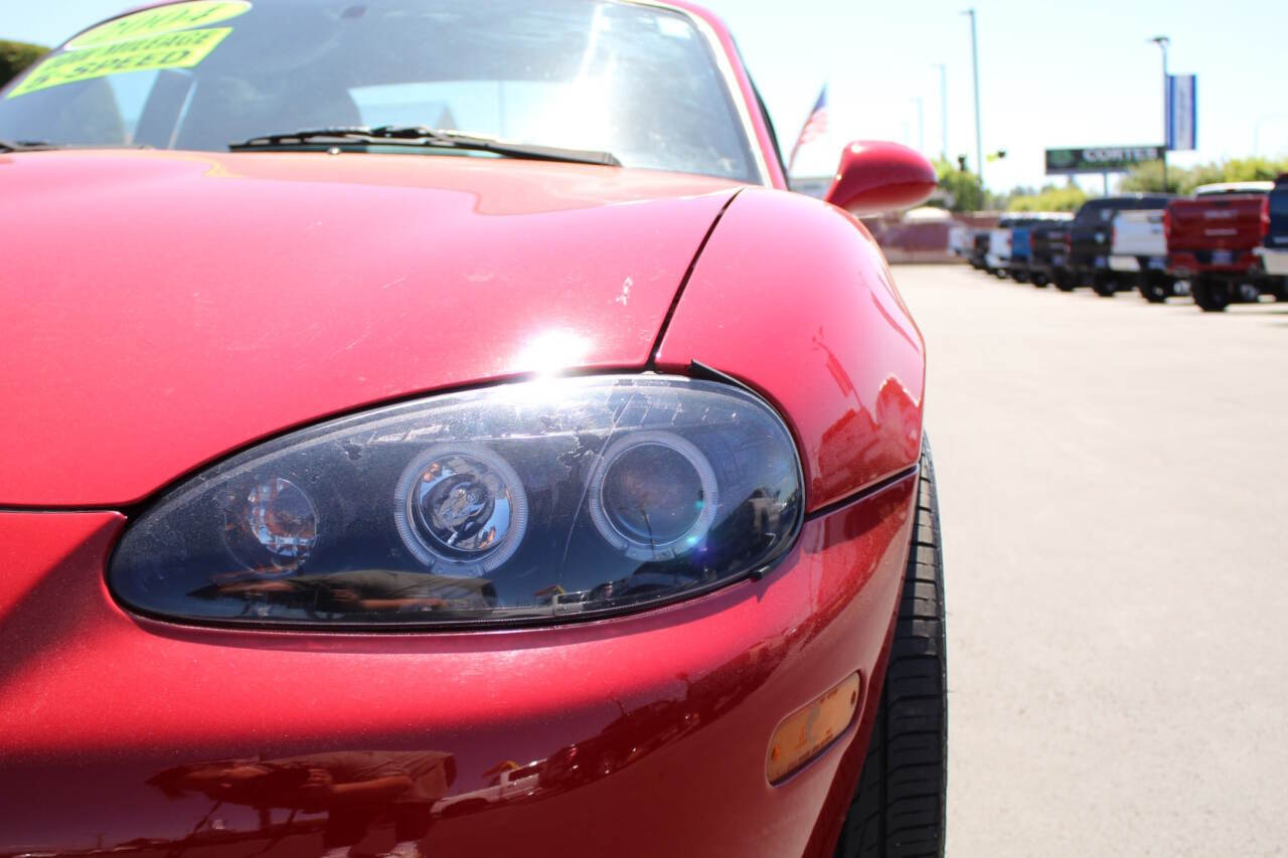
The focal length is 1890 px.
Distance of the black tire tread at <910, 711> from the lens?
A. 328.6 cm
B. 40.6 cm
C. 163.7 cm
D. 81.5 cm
C

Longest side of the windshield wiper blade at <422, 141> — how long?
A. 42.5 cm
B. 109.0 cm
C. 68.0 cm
A

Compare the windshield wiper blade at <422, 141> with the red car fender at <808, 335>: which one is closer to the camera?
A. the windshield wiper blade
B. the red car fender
B

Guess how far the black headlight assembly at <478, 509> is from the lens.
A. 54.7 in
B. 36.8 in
A

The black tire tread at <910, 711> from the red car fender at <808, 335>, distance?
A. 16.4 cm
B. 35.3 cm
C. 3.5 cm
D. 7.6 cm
B

